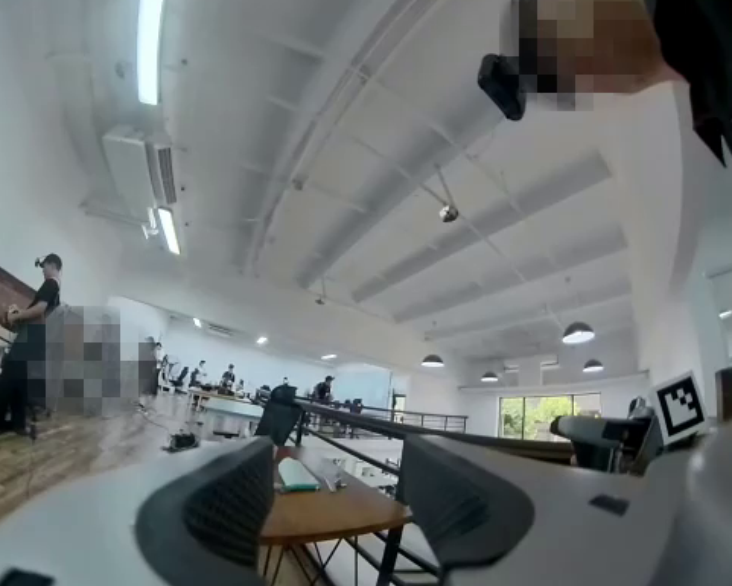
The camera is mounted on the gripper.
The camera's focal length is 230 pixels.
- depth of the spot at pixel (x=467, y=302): 481 cm
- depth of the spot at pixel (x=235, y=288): 431 cm
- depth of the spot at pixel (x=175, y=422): 292 cm
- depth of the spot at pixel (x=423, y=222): 349 cm
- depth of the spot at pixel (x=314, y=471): 85 cm
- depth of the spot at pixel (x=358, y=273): 486 cm
